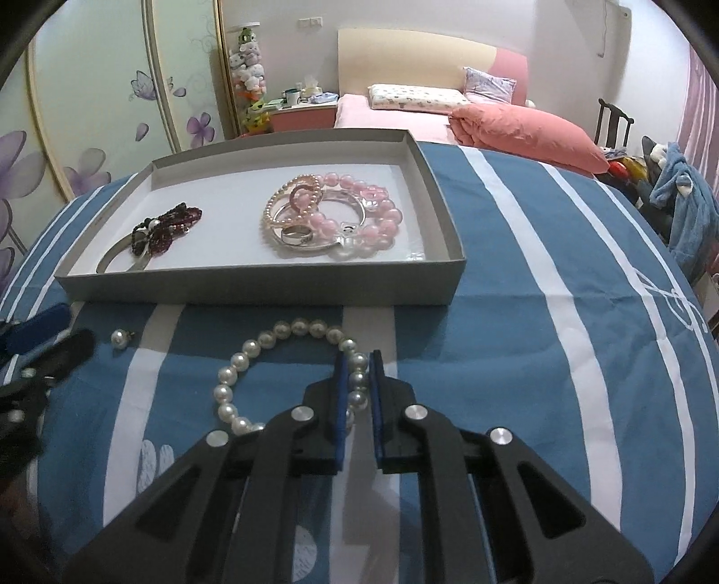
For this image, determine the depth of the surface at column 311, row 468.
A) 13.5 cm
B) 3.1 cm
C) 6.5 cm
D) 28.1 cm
C

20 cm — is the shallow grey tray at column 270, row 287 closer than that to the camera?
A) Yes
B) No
A

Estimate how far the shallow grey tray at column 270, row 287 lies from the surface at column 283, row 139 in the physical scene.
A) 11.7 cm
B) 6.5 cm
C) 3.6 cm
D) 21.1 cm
D

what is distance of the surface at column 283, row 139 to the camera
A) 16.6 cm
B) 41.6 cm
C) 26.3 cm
C

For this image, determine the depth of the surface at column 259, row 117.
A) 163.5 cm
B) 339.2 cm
A

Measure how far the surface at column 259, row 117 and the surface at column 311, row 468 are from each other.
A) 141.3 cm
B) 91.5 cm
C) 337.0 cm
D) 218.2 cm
D

